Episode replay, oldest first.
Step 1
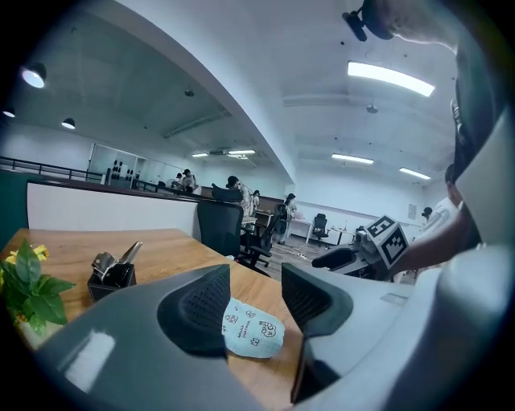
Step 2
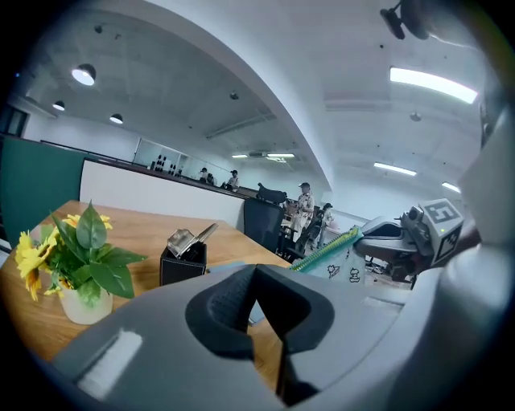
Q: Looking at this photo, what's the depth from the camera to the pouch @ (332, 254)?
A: 0.17 meters
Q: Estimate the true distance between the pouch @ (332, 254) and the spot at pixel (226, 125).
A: 5.02 meters
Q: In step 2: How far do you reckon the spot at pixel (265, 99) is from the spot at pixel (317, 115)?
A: 1.42 meters
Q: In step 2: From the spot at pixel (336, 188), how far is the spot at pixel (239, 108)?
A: 4.07 meters
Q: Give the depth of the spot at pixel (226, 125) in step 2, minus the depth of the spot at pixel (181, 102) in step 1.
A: 1.56 meters
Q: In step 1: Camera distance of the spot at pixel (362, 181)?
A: 3.55 meters
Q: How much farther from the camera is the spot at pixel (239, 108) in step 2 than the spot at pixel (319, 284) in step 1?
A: 2.84 meters
